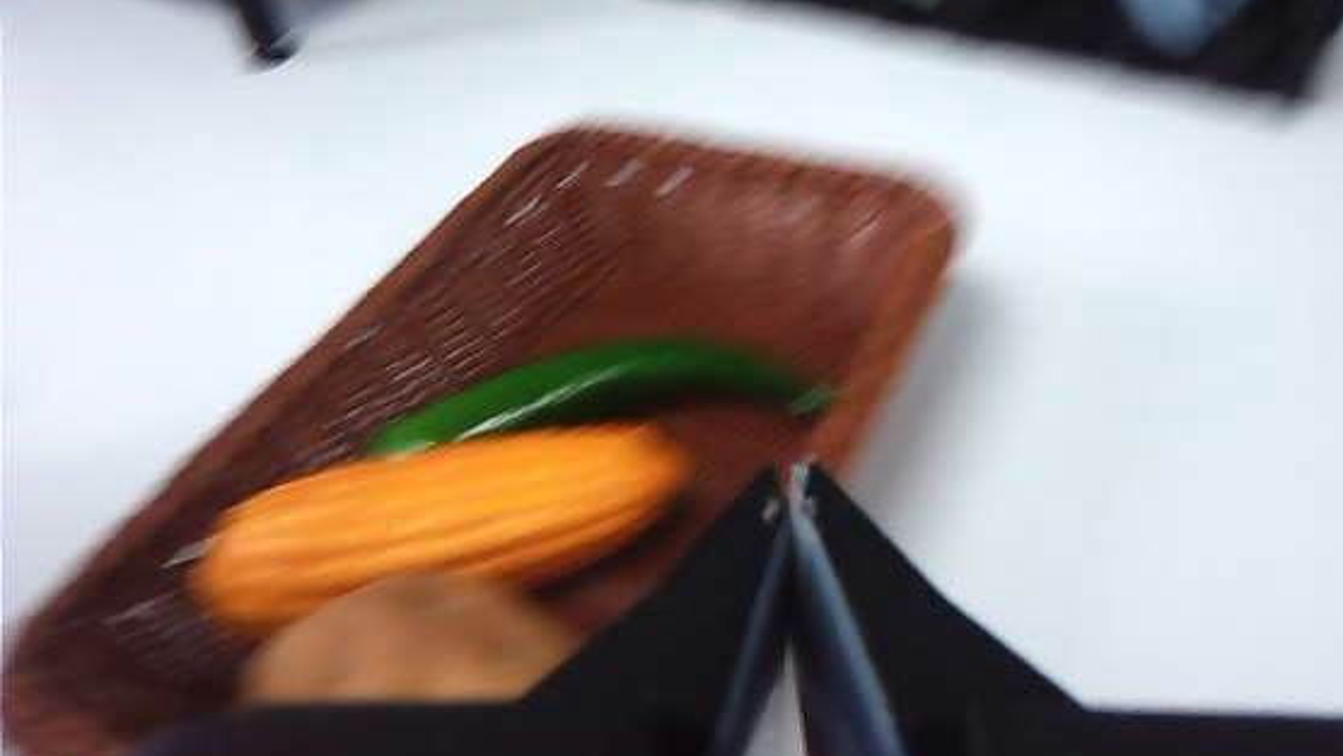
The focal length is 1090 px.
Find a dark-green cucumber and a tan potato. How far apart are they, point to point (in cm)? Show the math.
Dark-green cucumber: at (592, 392), depth ≈ 38.2 cm
Tan potato: at (414, 646), depth ≈ 27.4 cm
Offset in the image plane ≈ 5.8 cm
Depth offset = 38.2 - 27.4 = 10.8 cm
Straight-line distance = √(offset in the image plane² + depth offset²) = √(5.8² + 10.8²) = 12.3 cm
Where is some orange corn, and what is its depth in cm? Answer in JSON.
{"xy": [438, 518], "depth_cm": 32.1}
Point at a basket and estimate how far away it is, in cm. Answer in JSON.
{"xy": [704, 252], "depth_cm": 45.9}
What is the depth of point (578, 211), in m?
0.464
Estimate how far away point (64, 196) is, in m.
0.592
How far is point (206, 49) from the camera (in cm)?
71.3
